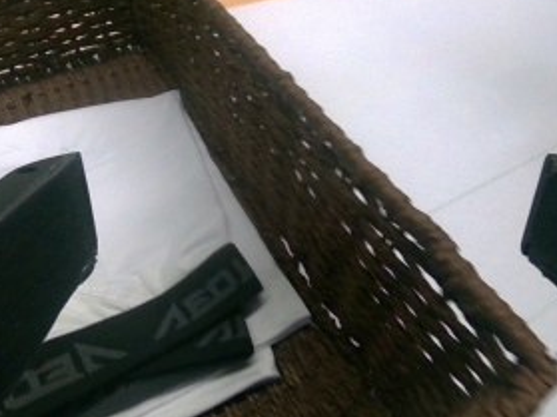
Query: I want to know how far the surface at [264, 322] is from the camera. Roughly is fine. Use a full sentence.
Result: The z-distance from the camera to the surface at [264, 322] is 23 cm.
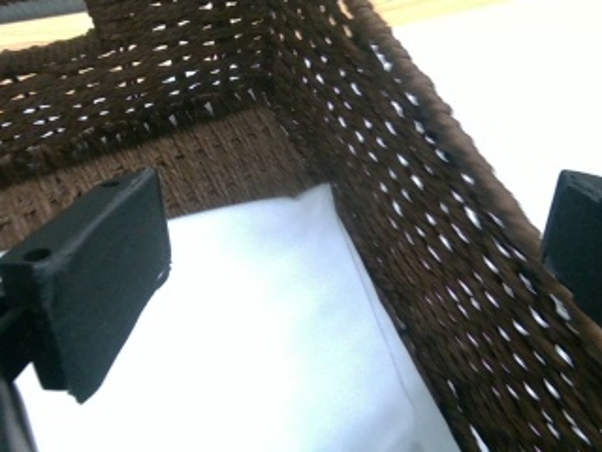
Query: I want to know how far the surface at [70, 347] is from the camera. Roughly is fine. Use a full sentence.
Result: The z-distance from the camera to the surface at [70, 347] is 6 cm.
